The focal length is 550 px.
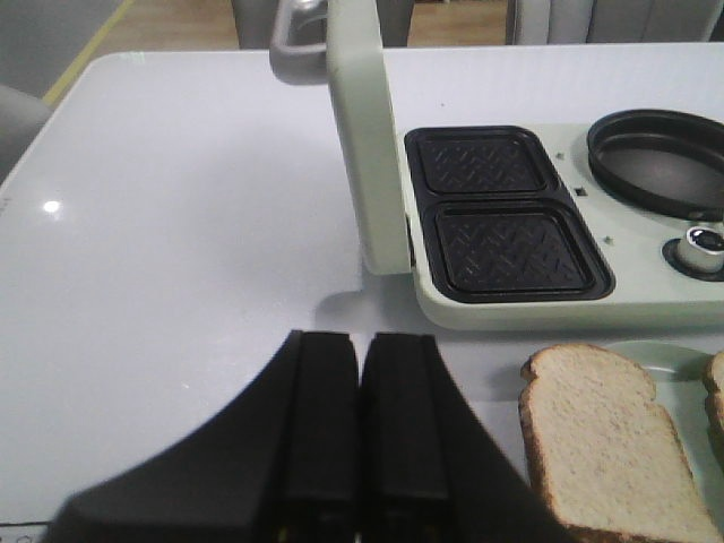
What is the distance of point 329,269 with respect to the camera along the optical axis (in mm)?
510

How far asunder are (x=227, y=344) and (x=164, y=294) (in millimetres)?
85

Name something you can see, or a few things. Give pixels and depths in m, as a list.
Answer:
- open sandwich maker (515,226): 0.475 m

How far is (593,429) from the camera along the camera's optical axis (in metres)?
0.37

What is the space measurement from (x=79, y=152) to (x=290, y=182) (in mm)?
256

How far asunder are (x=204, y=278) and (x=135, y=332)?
0.245 feet

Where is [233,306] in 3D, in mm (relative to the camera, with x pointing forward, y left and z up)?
(477, 111, -51)

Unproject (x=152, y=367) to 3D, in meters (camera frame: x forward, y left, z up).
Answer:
(0.430, 0.163, -0.093)

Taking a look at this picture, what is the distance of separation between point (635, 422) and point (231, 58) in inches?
28.68

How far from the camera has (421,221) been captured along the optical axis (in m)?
0.47

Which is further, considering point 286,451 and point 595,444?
point 595,444

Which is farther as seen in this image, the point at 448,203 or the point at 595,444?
the point at 448,203

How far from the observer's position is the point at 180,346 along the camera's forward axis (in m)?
0.45

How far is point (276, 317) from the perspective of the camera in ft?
1.53

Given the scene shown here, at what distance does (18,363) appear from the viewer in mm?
432

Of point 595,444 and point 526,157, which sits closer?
point 595,444

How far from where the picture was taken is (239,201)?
586 millimetres

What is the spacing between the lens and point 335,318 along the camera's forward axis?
467mm
